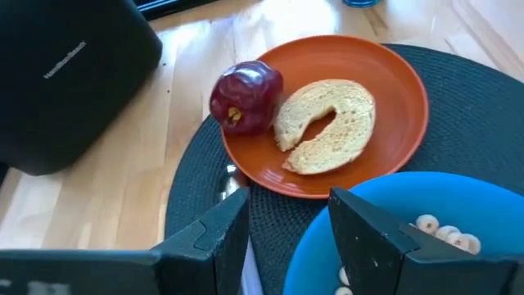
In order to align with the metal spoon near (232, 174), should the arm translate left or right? left
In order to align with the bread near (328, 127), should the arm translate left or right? right
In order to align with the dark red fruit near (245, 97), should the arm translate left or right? left
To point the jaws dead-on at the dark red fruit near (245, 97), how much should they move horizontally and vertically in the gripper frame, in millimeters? 27 mm left, 20 mm up
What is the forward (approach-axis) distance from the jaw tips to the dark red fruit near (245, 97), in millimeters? 133 mm
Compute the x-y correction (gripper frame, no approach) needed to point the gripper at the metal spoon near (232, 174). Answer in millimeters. 44 mm left, 62 mm down
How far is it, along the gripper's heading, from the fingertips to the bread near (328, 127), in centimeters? 14.3 cm
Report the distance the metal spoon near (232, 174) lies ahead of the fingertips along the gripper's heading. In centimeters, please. 15.4 cm
